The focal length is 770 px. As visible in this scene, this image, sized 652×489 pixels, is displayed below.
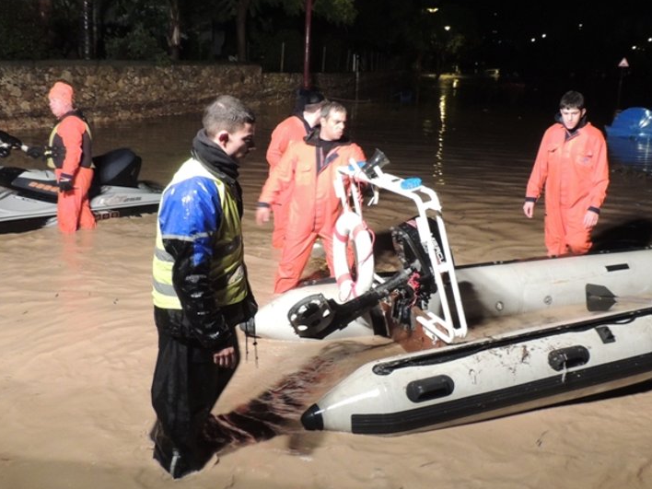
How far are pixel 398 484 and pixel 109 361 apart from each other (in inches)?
87.5

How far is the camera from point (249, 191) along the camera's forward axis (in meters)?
10.9

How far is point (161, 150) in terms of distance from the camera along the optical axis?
48.6 feet

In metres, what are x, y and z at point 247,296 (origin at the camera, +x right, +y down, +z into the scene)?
(-0.37, 0.25, 3.69)

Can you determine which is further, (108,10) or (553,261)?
(108,10)

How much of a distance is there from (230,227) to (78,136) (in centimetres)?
446

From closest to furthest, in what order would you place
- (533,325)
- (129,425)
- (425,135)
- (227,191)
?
(227,191), (129,425), (533,325), (425,135)

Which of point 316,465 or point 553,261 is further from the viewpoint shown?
point 553,261

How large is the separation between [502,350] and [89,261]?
4.25m

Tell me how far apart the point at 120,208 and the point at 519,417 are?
17.8 ft

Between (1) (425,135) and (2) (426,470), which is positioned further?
(1) (425,135)

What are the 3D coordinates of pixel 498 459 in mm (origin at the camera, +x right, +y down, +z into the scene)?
(902, 1120, 4018)

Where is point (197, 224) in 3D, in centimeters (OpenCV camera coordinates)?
(-52, -8, 317)

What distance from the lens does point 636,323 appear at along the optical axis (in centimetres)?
474

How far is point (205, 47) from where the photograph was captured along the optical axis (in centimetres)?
2781

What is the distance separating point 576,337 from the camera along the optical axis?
4.54 metres

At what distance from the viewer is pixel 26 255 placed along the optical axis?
724 centimetres

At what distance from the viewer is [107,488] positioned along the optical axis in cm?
367

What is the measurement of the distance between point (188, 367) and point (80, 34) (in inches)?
755

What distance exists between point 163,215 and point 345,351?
2548mm

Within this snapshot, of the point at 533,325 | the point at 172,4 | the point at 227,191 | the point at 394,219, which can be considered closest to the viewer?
the point at 227,191

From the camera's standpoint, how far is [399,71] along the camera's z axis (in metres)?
47.8

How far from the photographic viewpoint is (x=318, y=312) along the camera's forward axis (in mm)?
4383
